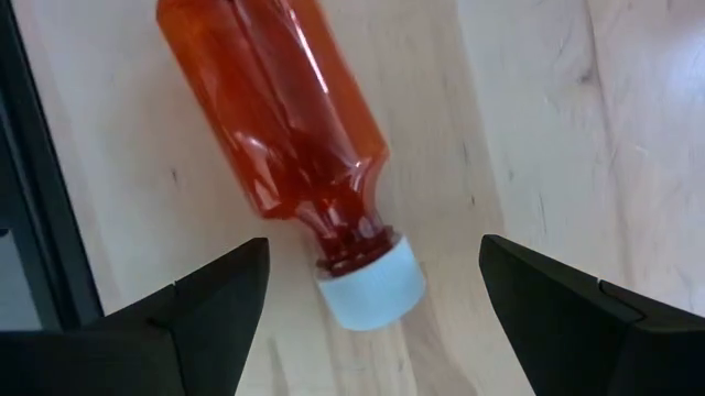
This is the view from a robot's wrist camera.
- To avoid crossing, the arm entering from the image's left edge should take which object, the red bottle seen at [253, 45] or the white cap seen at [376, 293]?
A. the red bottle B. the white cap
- A. the red bottle
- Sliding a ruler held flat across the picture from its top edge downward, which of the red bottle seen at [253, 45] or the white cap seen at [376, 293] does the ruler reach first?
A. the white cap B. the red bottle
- B. the red bottle
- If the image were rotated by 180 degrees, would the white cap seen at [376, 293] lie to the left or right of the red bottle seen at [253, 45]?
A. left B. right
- A. left
